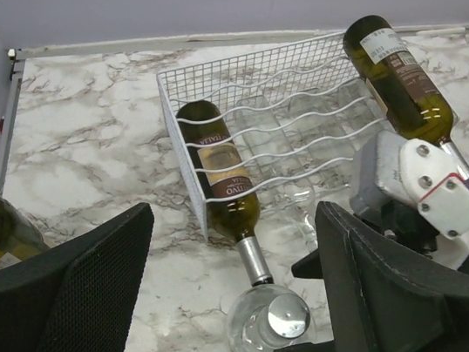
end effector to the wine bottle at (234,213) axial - 7.4 inches
